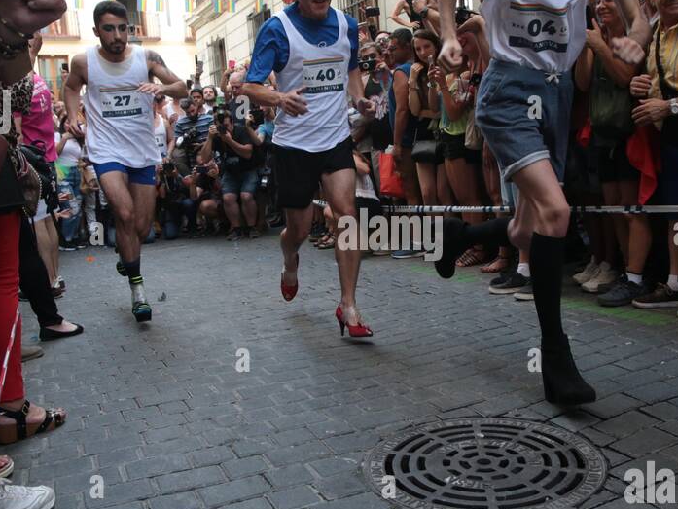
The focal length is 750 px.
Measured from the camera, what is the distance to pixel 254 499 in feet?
8.99

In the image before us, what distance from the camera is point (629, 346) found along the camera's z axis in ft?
14.1

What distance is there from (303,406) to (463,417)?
813mm

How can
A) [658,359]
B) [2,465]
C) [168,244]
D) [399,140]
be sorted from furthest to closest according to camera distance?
[168,244] > [399,140] > [658,359] > [2,465]

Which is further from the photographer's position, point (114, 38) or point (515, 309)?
point (114, 38)

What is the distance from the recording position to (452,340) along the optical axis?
479 centimetres

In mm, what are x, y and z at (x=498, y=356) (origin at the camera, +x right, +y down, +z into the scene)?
(941, 602, 4337)

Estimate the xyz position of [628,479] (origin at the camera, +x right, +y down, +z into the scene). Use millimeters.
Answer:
(1056, 819, 2639)

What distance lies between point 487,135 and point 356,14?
1497cm

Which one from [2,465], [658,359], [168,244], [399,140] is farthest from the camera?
[168,244]

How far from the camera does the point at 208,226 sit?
12933 mm

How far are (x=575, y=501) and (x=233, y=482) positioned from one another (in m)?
1.28

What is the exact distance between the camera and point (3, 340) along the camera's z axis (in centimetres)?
350

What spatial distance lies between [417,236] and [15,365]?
5167 millimetres

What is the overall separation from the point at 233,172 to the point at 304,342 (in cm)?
755

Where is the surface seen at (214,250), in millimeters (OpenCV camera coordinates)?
(-1738, -46, 10724)

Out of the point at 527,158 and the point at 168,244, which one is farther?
the point at 168,244

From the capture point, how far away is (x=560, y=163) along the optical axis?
401 centimetres

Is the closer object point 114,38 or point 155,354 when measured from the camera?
point 155,354

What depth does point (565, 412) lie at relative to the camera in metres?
3.35

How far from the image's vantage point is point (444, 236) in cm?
471

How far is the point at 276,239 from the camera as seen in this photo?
11513mm

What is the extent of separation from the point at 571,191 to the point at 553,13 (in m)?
2.72
